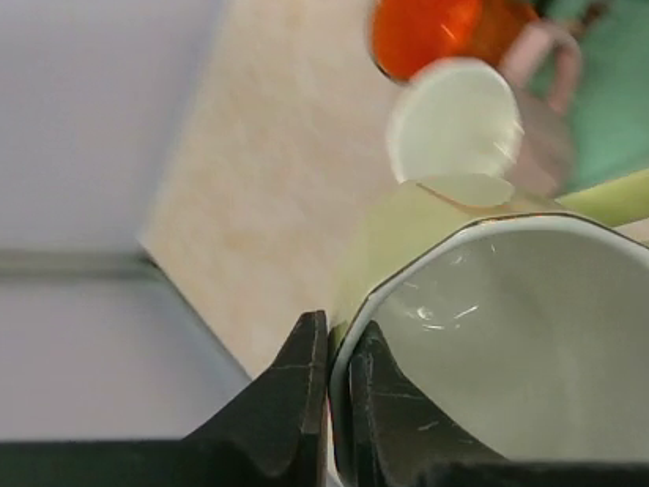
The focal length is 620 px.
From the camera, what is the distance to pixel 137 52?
2.207 feet

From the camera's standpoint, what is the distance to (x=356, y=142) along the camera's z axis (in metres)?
0.547

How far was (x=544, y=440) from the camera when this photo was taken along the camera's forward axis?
15.8 centimetres

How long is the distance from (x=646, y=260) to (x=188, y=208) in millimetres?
642

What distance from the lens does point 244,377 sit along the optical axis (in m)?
0.716

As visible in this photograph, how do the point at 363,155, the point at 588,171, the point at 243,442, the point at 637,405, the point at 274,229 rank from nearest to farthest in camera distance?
the point at 243,442 → the point at 637,405 → the point at 588,171 → the point at 363,155 → the point at 274,229

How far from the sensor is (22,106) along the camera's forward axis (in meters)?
0.630

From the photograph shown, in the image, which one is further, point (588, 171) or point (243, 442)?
point (588, 171)

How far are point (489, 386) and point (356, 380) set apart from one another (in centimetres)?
8.2

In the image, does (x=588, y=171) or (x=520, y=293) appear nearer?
(x=520, y=293)

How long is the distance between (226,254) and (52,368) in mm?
208

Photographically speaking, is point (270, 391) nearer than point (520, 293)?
Yes

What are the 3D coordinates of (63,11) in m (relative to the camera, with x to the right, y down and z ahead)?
(-0.254, -0.226, 0.605)

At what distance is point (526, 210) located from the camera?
0.125 meters

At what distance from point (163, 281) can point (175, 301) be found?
3.9cm

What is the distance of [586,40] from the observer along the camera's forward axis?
0.407 metres

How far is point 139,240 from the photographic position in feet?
2.635

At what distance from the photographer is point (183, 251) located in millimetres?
727

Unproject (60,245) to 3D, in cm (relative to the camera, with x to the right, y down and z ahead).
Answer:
(-31.6, 0.2, 74.1)

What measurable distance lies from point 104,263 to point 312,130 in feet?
1.167

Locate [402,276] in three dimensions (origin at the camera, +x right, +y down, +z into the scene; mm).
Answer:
(16, 7, 123)

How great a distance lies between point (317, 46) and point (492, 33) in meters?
0.239

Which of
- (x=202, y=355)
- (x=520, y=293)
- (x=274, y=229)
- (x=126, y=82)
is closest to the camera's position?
(x=520, y=293)
